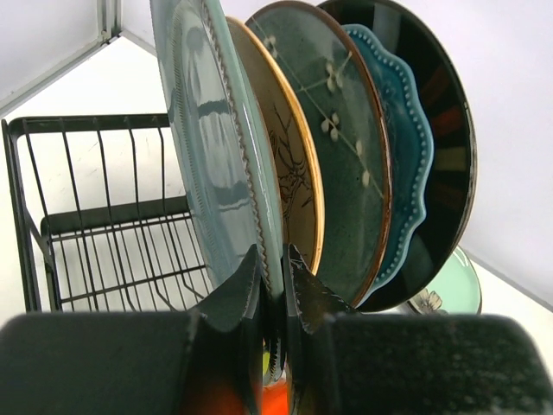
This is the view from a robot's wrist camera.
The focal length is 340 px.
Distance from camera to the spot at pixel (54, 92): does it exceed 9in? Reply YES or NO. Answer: YES
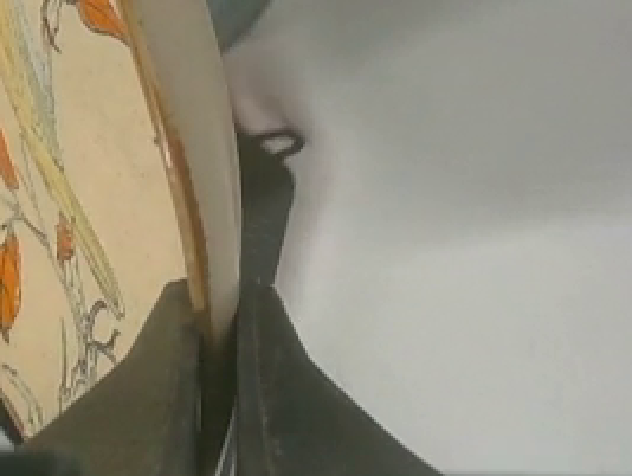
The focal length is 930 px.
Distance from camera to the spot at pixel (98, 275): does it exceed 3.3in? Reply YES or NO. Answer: YES
